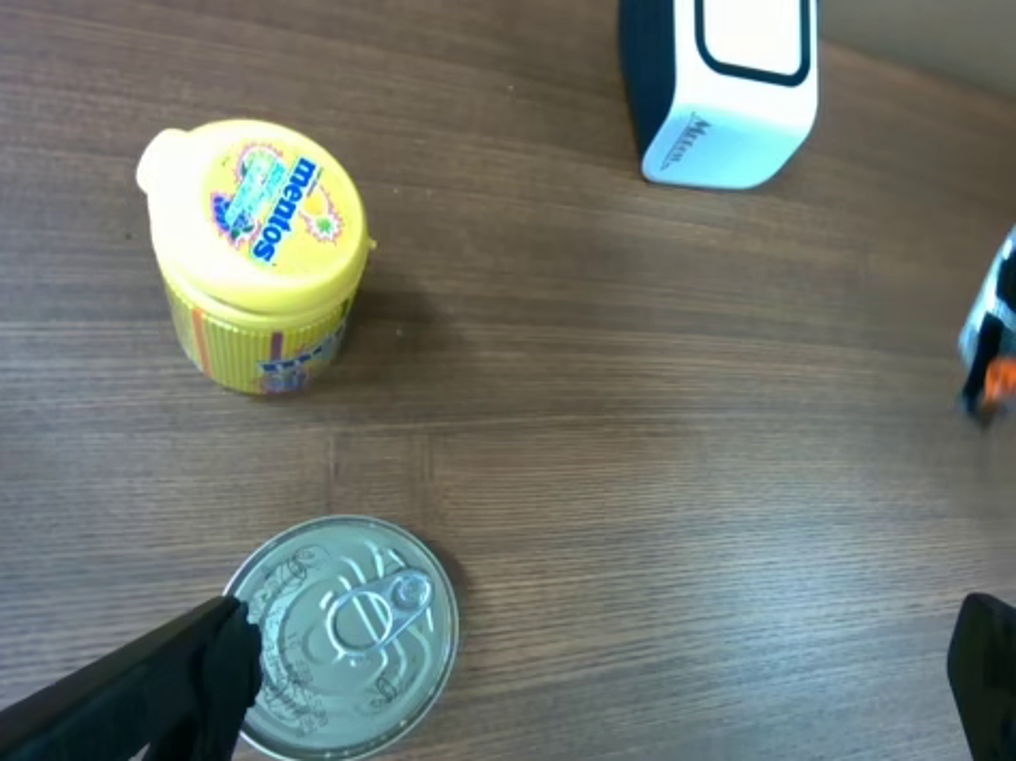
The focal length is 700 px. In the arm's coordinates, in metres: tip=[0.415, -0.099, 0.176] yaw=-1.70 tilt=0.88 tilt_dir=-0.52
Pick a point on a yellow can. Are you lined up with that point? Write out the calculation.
Yellow can: at (264, 243)
Spot straight below the gripper: (404, 631)
Gap right in the image ≈ -0.057 m
Gap up in the image ≈ 0.094 m
Image right, in the arm's axes = (cos(yaw), sin(yaw)) = (cos(-1.70), sin(-1.70)) = (-0.129, -0.992)
Image up, in the arm's axes = (-sin(yaw), cos(yaw)) = (0.992, -0.129)
Move = gap right · image right + gap up · image up = -0.057 · (-0.129, -0.992) + 0.094 · (0.992, -0.129) = (0.101, 0.044) m
New position = tip + move = (0.415, -0.099) + (0.101, 0.044) = (0.516, -0.055) m
Length of the move = √(0.101² + 0.044²) = 0.110 m
Lined up (within 0.02 m)? 0.110 ≥ 0.02, so no
